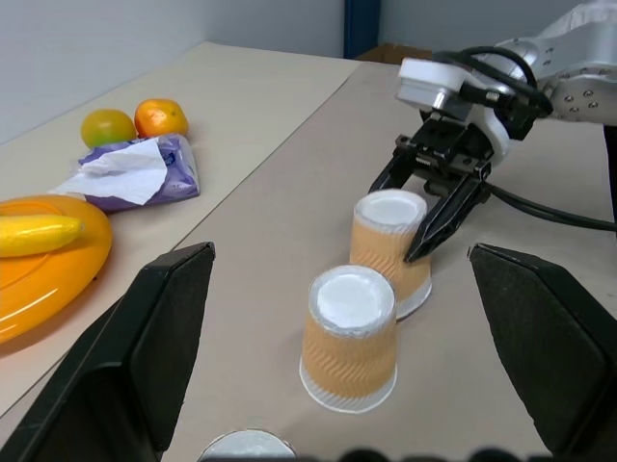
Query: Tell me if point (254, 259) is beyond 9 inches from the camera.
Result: Yes
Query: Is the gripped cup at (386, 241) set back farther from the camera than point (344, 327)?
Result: Yes
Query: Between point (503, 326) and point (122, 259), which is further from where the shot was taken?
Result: Point (122, 259)
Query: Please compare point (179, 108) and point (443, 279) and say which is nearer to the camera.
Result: Point (443, 279)
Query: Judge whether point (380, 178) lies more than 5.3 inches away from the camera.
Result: Yes
